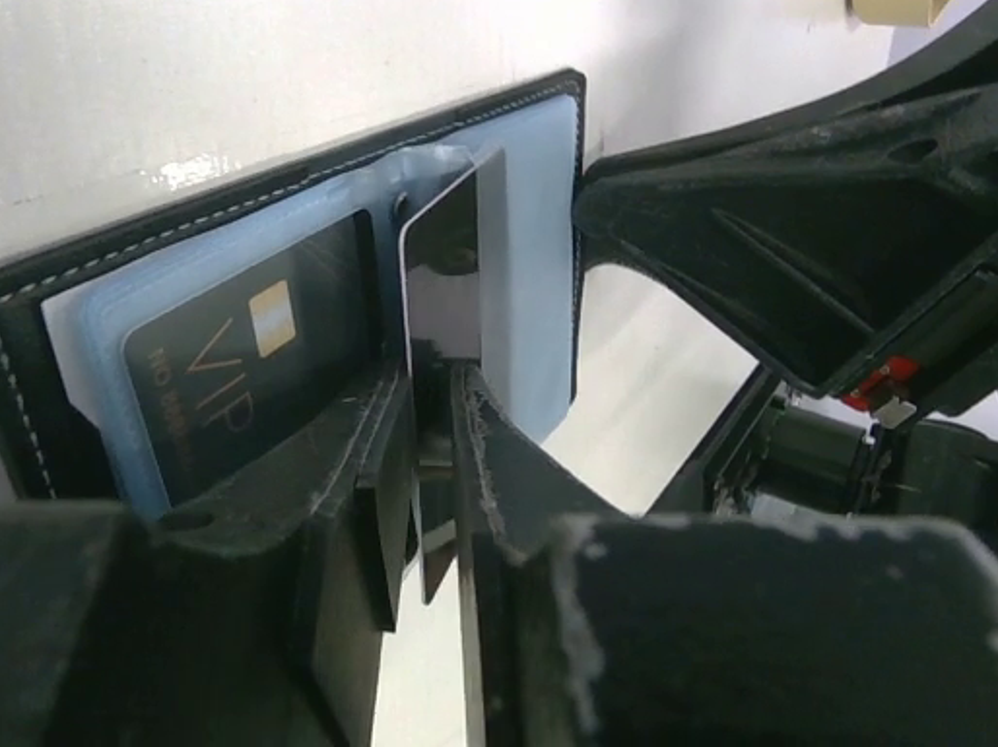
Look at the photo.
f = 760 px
Q1. If the dark card printed VIP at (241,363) were slid sideways to the farther side edge of the photo, which edge would it reach, right or left?
A. right B. left
A1. A.

Q2. In which direction, left or right, would the dark card printed VIP travel across the frame if it were brought toward the middle?
A. right B. left
A2. A.

